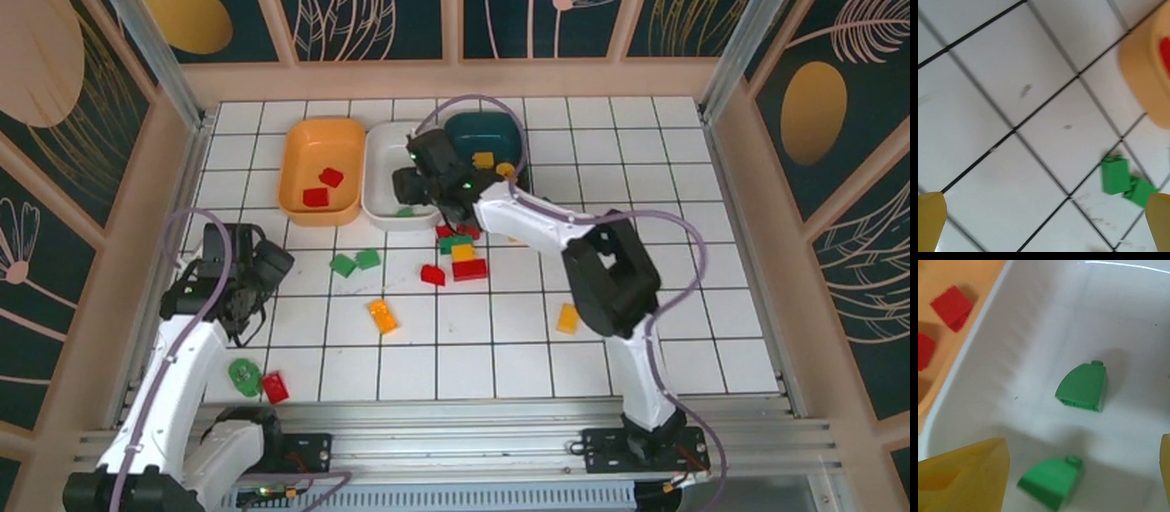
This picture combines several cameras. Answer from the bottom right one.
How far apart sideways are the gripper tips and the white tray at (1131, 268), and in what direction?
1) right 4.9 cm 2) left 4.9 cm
1
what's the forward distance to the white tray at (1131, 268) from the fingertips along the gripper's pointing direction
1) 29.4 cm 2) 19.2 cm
2
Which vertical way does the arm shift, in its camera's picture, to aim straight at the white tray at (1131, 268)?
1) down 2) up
2
